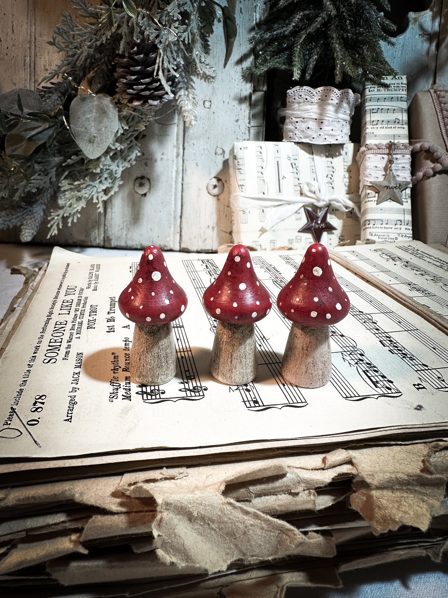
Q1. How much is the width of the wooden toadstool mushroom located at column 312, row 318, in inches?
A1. Just about 1.5 inches.

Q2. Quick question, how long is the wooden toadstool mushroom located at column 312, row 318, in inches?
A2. My estimate is 3.6 inches.

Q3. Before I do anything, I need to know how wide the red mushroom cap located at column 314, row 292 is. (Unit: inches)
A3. Somewhere near 1.6 inches.

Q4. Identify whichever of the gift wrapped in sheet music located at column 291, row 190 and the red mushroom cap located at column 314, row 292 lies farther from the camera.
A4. It would be the gift wrapped in sheet music.

